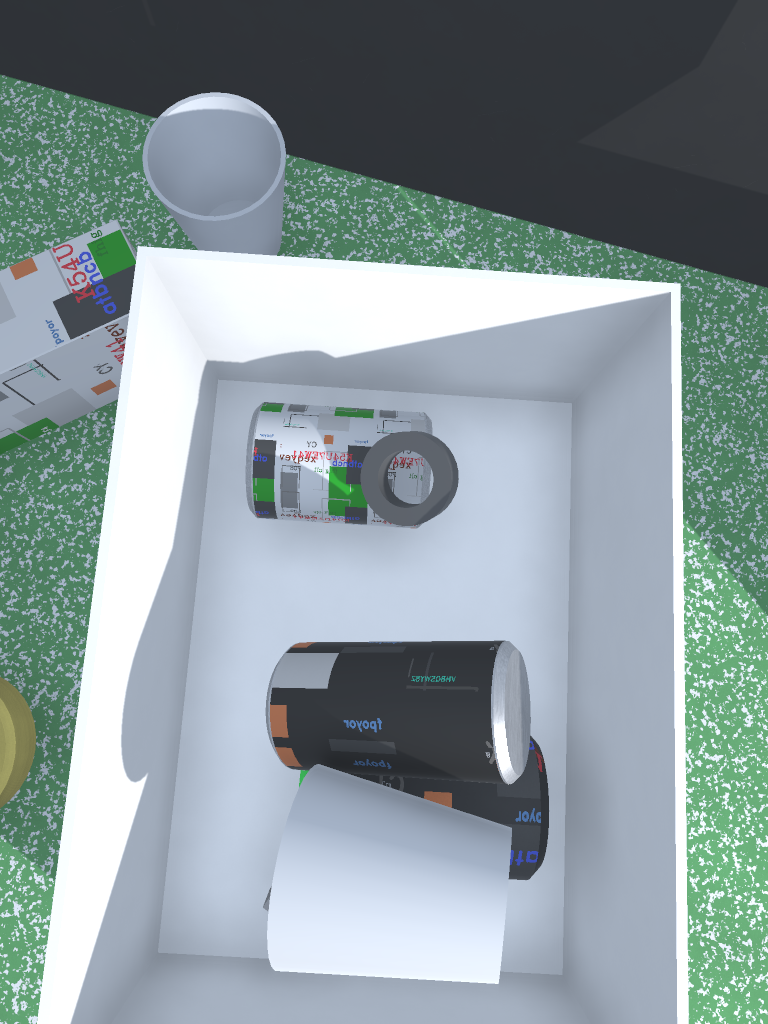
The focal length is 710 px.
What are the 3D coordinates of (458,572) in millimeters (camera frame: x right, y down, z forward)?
(51, 41, 485)

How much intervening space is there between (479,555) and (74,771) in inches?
11.10

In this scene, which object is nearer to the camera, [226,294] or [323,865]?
[323,865]

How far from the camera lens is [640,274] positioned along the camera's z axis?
0.529 metres

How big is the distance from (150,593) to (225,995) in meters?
0.227

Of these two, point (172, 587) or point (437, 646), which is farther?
point (172, 587)

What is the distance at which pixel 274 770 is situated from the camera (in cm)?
46.0

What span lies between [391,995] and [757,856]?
249 mm

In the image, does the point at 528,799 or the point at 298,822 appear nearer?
the point at 298,822

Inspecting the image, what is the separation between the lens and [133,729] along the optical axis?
36.5 centimetres

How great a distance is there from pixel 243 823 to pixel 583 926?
0.697 ft

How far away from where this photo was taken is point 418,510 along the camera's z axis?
1.297 feet

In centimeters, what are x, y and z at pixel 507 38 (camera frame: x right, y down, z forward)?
(11.7, -44.7, 67.5)

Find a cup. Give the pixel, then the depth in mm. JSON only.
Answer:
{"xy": [387, 885], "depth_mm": 289}

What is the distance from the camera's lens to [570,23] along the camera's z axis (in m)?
0.642

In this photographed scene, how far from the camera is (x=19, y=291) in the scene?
41.4cm

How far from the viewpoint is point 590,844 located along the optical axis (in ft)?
1.337

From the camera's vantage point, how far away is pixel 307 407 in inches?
17.39
